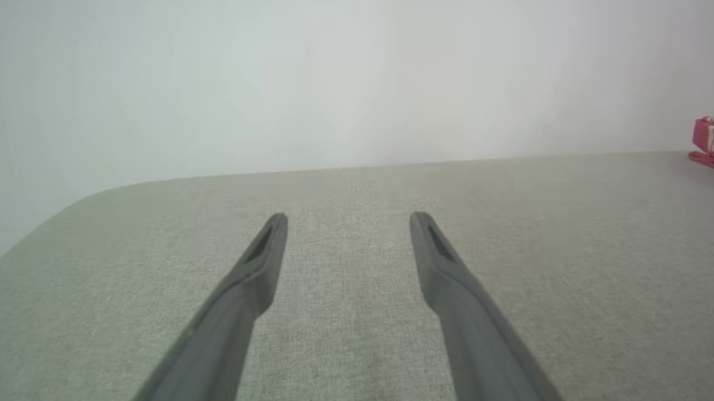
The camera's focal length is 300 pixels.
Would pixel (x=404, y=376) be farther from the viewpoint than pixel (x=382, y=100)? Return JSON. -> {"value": false}
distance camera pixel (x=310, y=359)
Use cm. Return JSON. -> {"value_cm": 17.1}
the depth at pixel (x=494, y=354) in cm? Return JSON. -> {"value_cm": 6.2}
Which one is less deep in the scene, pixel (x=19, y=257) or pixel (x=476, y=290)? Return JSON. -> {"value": "pixel (x=476, y=290)"}
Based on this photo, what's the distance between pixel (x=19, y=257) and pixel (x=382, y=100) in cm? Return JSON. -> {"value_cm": 52.8}
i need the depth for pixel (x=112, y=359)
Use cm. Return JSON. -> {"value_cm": 17.0}
